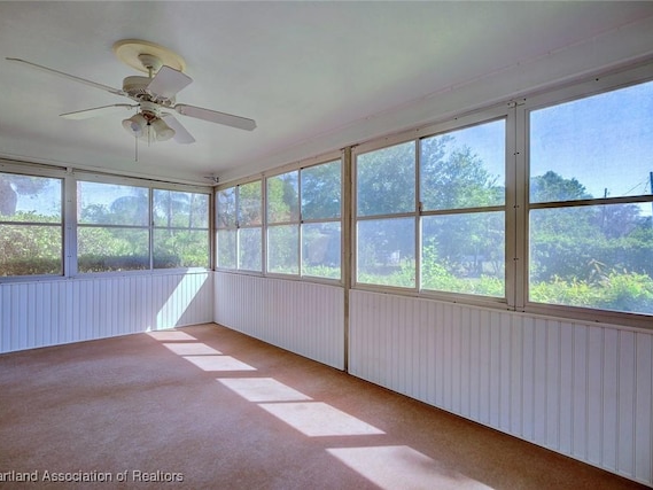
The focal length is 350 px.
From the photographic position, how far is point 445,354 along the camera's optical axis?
2.83m

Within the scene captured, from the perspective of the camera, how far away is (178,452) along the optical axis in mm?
2368

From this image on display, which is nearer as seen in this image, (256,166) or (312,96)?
(312,96)

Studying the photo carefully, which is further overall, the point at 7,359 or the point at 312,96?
the point at 7,359

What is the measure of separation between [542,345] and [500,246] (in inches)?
29.1

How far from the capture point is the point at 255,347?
4.76 m

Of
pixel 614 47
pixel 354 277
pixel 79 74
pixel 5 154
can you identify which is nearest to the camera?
pixel 614 47

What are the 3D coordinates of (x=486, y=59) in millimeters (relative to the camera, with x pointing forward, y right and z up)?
(2331, 1088, 1266)

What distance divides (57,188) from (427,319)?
5.08 metres

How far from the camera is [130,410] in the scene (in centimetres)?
298

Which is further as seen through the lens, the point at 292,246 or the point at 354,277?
the point at 292,246

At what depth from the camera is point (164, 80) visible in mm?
2062

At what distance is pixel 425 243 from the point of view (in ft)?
10.0

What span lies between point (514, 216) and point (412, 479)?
1850mm

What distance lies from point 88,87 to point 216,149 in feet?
6.25

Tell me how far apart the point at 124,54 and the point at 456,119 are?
2430 mm

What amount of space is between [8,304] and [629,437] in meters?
6.23

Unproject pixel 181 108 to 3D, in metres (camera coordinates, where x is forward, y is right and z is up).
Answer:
(2.48, -1.00, 0.95)

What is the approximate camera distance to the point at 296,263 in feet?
14.9

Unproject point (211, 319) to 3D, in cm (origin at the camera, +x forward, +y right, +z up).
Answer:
(634, -204, -133)

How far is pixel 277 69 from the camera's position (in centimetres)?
253

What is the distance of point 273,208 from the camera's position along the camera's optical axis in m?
4.98

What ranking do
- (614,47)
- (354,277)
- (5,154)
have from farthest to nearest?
1. (5,154)
2. (354,277)
3. (614,47)
